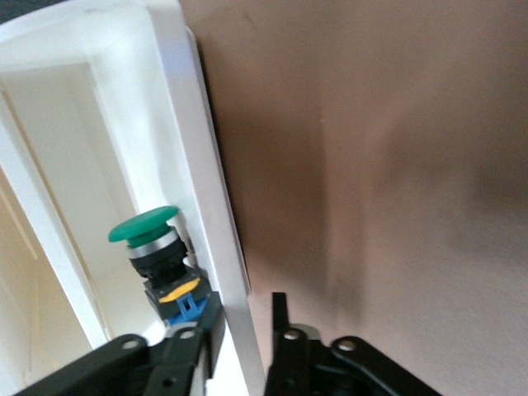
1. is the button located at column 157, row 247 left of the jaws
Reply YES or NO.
YES.
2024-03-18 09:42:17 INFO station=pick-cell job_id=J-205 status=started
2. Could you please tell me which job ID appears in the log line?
J-205
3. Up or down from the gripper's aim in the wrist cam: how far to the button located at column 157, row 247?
3.1 cm up.
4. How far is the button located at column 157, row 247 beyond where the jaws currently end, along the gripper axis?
3.7 cm.
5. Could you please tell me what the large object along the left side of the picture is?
It is a white, box-like container or tray with raised walls.
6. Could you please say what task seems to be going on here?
Moving a push button into or out of a white container
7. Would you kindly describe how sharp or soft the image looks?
The image looks rather soft, with the brown surface on the right smooth and lacking fine detail.
